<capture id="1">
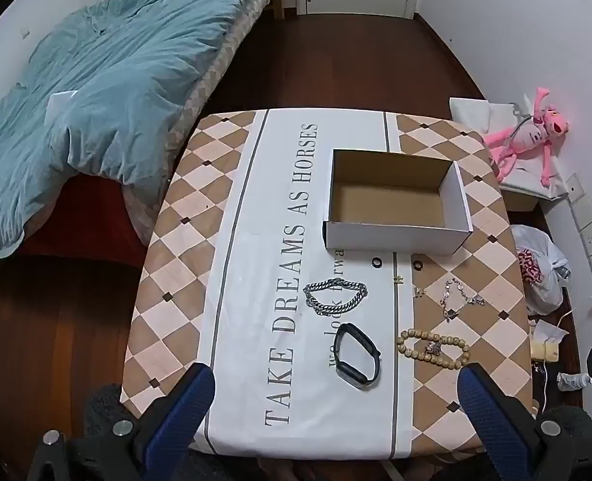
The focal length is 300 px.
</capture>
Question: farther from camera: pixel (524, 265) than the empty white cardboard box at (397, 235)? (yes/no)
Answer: yes

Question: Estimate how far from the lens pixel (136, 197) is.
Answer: 50.6 cm

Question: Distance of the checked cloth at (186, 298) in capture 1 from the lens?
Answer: 38.3 cm

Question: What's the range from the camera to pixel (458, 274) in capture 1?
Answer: 36.1 cm

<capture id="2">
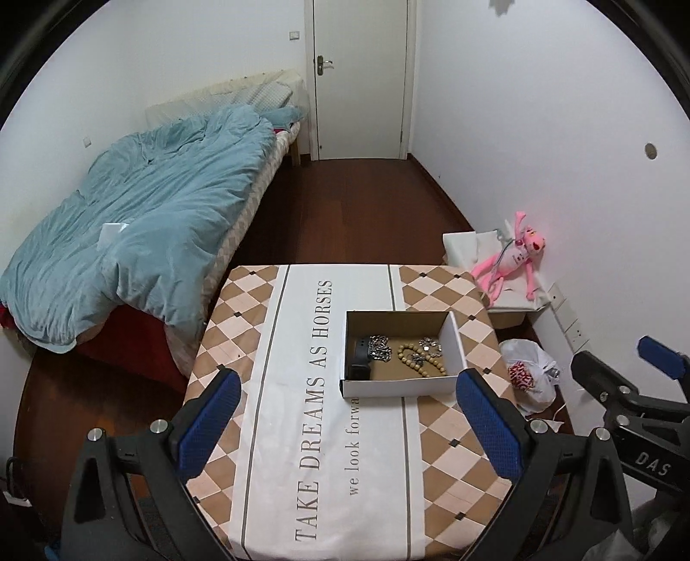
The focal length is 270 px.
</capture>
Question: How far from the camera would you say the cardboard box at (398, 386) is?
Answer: 35.4 cm

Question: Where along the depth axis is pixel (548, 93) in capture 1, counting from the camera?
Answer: 63.0 cm

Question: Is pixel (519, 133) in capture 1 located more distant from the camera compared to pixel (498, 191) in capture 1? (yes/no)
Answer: yes

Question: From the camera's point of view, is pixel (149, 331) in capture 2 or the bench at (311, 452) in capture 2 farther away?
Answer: pixel (149, 331) in capture 2

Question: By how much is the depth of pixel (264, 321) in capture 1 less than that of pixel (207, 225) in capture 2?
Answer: 20.1 cm

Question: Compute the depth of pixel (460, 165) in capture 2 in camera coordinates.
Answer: 139.5 cm

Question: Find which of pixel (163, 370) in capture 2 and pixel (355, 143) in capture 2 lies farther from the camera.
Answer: pixel (355, 143) in capture 2

